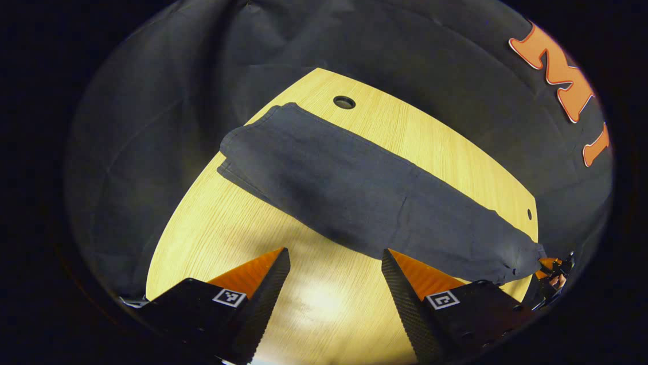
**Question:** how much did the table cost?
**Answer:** i can't tell the price from a photo.

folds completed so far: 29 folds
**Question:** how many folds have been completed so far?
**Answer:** 29 folds

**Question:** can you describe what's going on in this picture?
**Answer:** a dark piece of fabric, maybe folded trousers, is laid across a light wood table, with two gripper fingers reaching in from the bottom. dark cloth surrounds the table, and some big orange letters show at the upper right. another gripper seems to be at the right end of the fabric.

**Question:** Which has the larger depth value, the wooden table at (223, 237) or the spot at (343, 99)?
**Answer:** Of the wooden table at (223, 237) and the spot at (343, 99), the more remote from the camera is the spot at (343, 99).

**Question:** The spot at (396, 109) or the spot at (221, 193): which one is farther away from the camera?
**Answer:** Out of the spot at (396, 109) and the spot at (221, 193), the one further from the camera is the spot at (396, 109).

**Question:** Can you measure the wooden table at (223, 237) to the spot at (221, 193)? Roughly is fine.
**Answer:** The spot at (221, 193) lies at a distance from the wooden table at (223, 237) of about 7 centimetres.

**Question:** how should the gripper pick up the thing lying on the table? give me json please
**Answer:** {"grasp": "pinch an edge or corner", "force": "gentle but firm", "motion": "lift slowly so it doesn't bunch up"}

